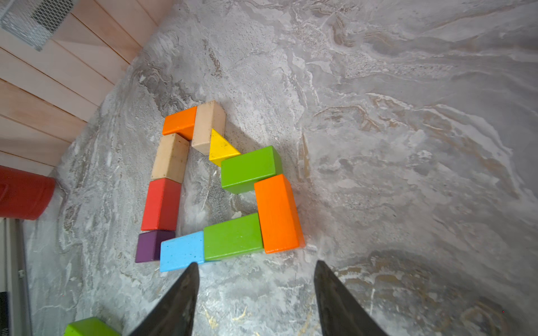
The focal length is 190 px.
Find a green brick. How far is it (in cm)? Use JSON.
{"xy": [251, 167], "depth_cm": 18.8}
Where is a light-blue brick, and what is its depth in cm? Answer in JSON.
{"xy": [182, 250], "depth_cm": 19.1}
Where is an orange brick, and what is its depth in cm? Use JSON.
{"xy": [282, 237], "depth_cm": 15.3}
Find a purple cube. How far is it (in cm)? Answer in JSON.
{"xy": [150, 239], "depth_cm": 21.2}
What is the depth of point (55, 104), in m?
0.447
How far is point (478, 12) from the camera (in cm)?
17.8
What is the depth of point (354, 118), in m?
0.192
